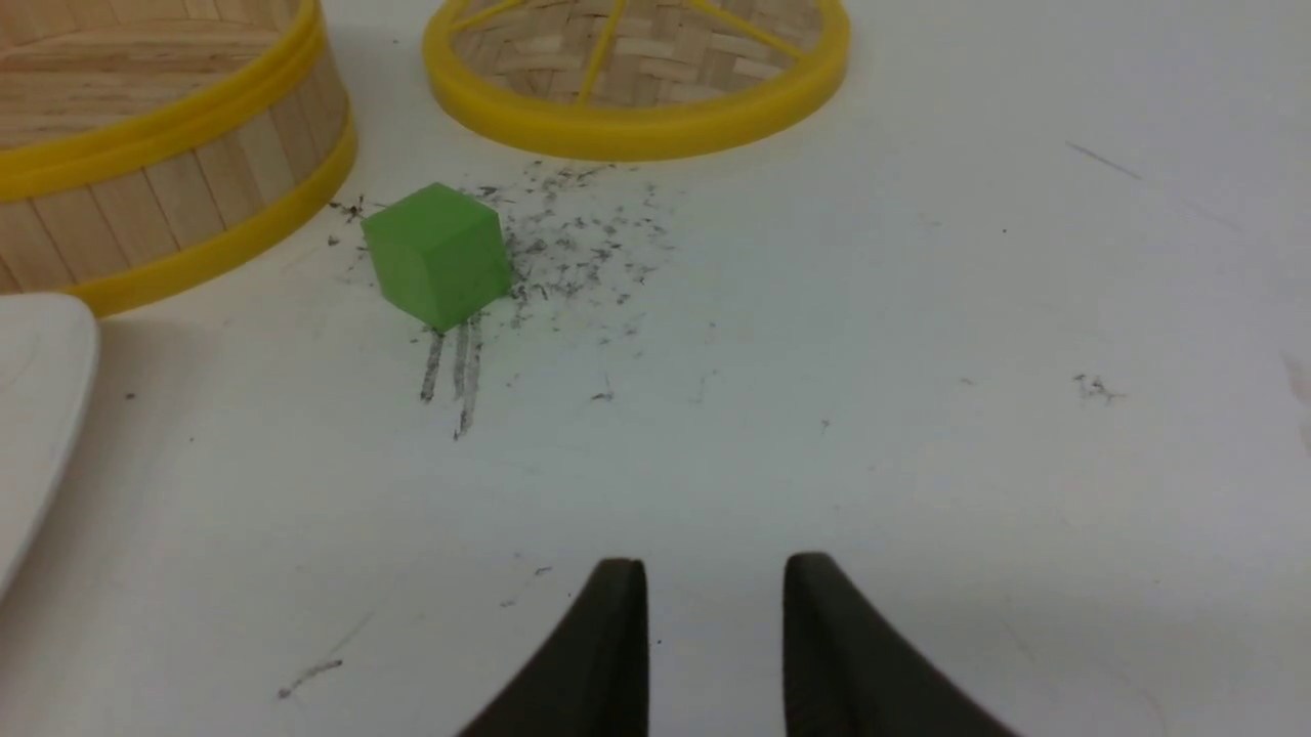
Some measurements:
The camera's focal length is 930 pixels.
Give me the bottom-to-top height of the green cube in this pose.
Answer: The green cube rises 0.034 meters from the table.
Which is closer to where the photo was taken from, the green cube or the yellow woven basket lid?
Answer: In the depth comparison of the green cube and the yellow woven basket lid, the closer one is the green cube.
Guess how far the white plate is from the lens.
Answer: The distance between the camera and the white plate comes out to 0.306 meters.
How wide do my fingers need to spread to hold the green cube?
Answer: The true width of the green cube is 0.050 meters.
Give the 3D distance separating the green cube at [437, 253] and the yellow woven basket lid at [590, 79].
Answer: The estimated distance from the yellow woven basket lid at [590, 79] to the green cube at [437, 253] is 0.151 meters.
